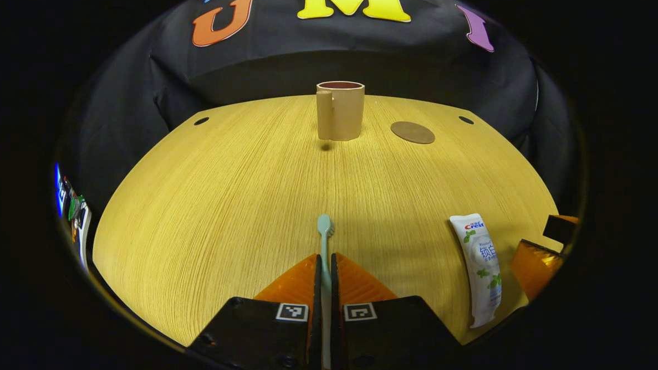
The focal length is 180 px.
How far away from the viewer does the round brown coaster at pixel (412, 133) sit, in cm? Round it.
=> about 29 centimetres
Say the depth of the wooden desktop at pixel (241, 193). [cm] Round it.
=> about 20 centimetres
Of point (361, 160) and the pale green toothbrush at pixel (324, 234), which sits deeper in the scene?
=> point (361, 160)
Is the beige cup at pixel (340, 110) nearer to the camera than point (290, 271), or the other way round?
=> point (290, 271)
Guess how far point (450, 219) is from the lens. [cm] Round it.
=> about 15 centimetres
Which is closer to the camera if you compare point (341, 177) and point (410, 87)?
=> point (341, 177)
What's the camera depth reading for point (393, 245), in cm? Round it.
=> about 15 centimetres
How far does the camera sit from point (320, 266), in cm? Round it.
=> about 12 centimetres
